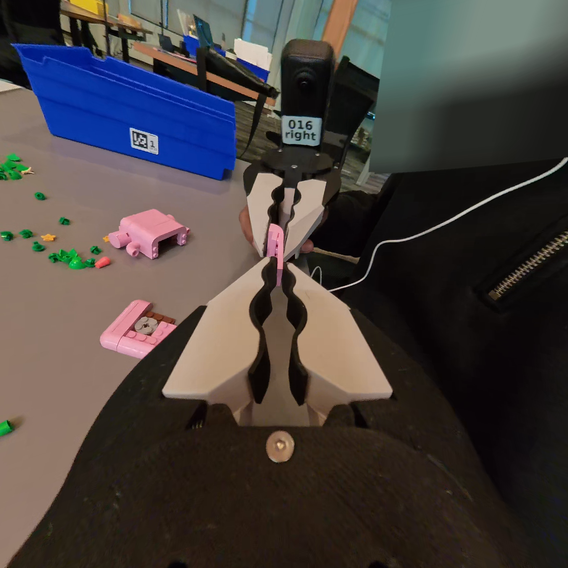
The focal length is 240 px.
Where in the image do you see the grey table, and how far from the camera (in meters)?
(92,292), 0.204 meters

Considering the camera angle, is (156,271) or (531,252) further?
(156,271)

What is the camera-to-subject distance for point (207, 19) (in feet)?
16.189

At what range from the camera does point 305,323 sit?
93 mm

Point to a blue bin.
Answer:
(129,113)

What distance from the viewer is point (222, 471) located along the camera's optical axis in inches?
1.83

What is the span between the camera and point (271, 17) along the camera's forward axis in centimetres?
480.2

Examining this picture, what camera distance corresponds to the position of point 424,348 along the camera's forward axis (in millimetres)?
205

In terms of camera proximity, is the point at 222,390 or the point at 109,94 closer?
the point at 222,390

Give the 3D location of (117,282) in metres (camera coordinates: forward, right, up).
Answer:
(0.220, -0.153, 0.001)

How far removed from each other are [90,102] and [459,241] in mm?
510

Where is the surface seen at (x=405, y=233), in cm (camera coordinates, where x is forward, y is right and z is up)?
(24.4, 12.5, 5.2)

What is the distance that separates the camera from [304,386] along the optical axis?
0.073 meters

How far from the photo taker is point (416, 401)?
0.063 m

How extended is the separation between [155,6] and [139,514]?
7.573m

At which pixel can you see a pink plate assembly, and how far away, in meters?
[138,329], 0.186 meters

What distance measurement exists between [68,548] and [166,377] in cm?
3.4

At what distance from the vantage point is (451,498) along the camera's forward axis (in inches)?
1.70

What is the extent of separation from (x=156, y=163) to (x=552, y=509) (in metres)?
0.572

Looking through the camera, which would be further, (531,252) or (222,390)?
(531,252)

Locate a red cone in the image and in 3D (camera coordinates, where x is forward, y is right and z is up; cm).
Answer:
[103, 262], at (22.3, -17.0, 2.0)
